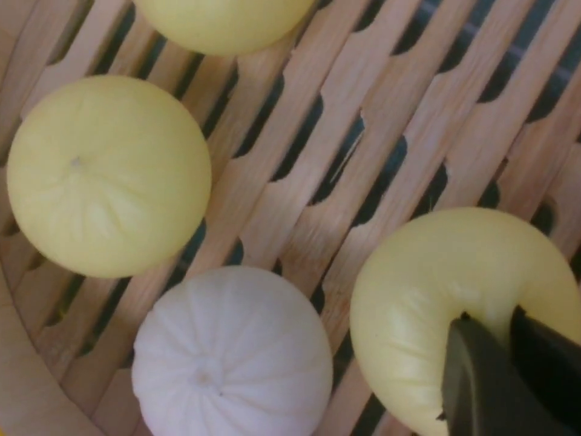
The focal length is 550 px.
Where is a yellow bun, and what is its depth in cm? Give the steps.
Pixel: (466, 261)
Edges: (363, 374), (549, 242)
Size in pixels = sqrt((549 - 363)^2 + (374 - 242)^2) = 228 px
Actual size: about 5.2 cm
Distance = focal length * actual size / size in pixels = 550 * 5.2 / 228 = 12.5 cm
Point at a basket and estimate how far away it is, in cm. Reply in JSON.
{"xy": [382, 122], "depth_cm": 16.6}
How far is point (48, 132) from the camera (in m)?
0.14
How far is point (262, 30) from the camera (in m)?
0.15
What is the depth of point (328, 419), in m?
0.16
